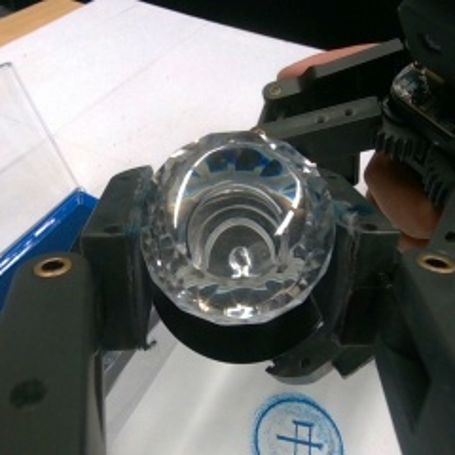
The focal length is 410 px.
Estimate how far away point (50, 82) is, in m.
0.384
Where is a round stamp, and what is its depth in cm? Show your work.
Location: (296, 431)
Opposite edges: (254, 424), (336, 424)
Apparent size = 336 - 254 = 82 px
True size ≈ 3.8 cm
Depth = focal length · true size / apparent size = 410 · 3.8 / 82 = 19.0 cm
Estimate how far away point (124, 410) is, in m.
0.190
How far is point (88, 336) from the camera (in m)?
0.060
